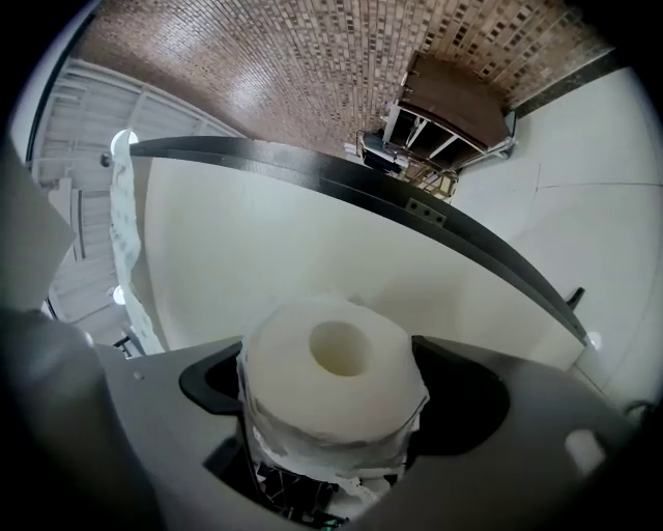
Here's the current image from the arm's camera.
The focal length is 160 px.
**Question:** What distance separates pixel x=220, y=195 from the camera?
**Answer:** ~15.3cm

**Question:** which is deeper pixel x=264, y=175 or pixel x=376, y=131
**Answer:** pixel x=376, y=131

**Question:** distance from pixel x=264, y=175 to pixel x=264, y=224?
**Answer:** ~5.0cm

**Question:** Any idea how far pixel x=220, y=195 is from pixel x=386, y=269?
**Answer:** ~20.1cm

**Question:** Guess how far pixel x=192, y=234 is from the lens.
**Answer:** ~17.5cm

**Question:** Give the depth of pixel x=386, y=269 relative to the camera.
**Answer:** ~14.1cm

